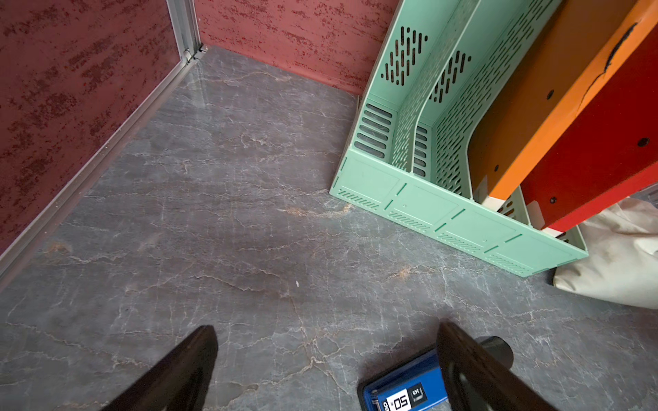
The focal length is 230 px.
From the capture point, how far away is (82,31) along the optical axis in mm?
279

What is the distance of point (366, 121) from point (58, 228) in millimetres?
448

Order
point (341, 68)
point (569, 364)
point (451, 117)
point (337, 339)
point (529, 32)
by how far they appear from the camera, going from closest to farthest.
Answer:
1. point (337, 339)
2. point (529, 32)
3. point (569, 364)
4. point (451, 117)
5. point (341, 68)

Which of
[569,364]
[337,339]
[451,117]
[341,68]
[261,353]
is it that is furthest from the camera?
[341,68]

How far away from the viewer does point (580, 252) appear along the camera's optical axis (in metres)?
0.284

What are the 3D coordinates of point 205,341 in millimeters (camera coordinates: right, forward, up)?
(-46, 88, -49)

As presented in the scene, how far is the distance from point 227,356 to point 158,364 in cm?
17.7

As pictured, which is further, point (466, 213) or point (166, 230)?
point (466, 213)

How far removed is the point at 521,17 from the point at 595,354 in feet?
1.467

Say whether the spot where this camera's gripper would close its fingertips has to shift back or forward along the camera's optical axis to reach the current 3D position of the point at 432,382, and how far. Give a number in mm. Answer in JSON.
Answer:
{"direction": "forward", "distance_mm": 113}

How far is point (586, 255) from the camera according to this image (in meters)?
0.283

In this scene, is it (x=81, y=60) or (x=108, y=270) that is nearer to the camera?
(x=108, y=270)

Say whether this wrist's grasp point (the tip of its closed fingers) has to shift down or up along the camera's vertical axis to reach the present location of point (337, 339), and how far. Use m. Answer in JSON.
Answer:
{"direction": "down", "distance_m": 0.086}

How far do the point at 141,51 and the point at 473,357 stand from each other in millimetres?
533

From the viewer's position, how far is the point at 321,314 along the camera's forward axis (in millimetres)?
258

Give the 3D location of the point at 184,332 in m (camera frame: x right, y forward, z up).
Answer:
(-0.135, 0.220, -0.114)

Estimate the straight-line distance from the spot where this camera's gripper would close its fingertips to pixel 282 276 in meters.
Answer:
0.183

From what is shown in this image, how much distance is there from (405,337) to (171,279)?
10.37 inches

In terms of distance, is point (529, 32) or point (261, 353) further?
point (529, 32)

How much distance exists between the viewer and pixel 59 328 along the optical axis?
0.200 meters

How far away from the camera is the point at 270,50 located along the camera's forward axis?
479mm

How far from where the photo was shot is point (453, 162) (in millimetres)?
350

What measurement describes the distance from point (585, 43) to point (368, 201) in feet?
0.787

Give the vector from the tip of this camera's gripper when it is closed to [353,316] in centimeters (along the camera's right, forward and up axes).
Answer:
(3.0, 17.0, -7.0)

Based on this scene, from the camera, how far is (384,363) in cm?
24.8

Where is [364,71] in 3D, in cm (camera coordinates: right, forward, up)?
(7.9, 48.3, 25.9)

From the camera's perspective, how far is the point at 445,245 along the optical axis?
0.350 m
